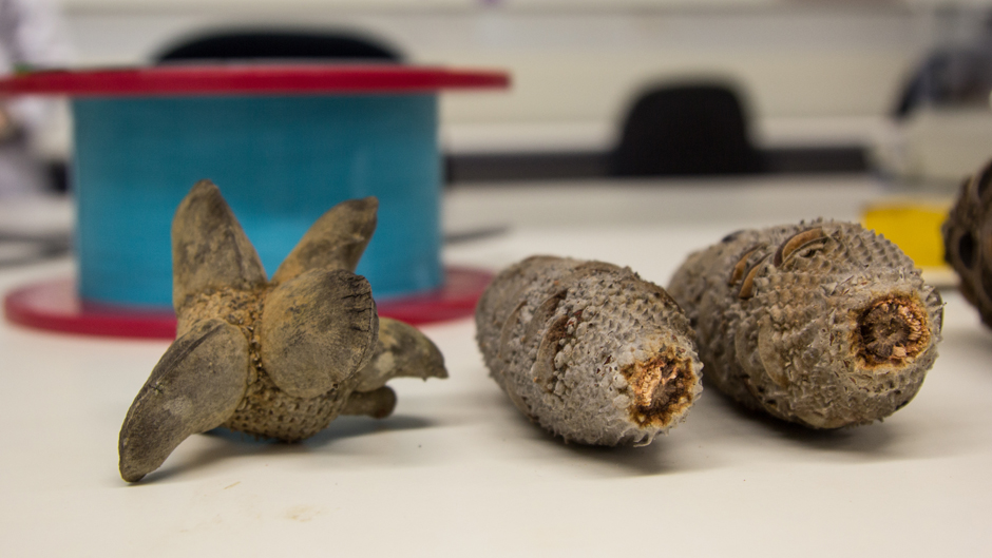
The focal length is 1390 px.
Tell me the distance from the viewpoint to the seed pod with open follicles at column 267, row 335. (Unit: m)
About 0.512 metres.
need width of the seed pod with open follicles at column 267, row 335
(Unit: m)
About 0.105 metres.
